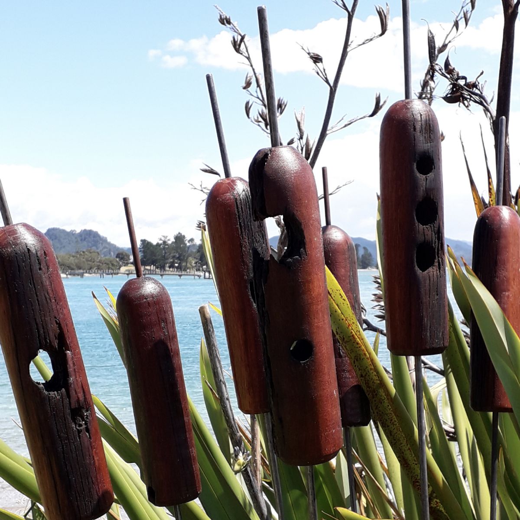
Input: Which one's nearer, the thin metal stake at (268, 76) or the wooden bulrush sculpture at (345, 369)?
Output: Looks like the thin metal stake.
Input: quick q: the dark red wooden cylinder at (296, 312) under 3 metres from the cam?
Output: yes
Input: How far would I have to move to get from the dark red wooden cylinder at (296, 312) to the wooden bulrush sculpture at (345, 369) in a straight line? (in meters)
Output: ~0.29 metres
Input: What distance separates the surface at (488, 275) from the camera? (in meters)
Output: Around 1.52 metres.
Input: How far away does the surface at (265, 173) sit from the point where this was shot? (in meters)
Output: The depth is 1.36 metres.
Input: Range to the surface at (349, 330)? (in meters)
Output: The camera is 1.60 metres from the surface at (349, 330).
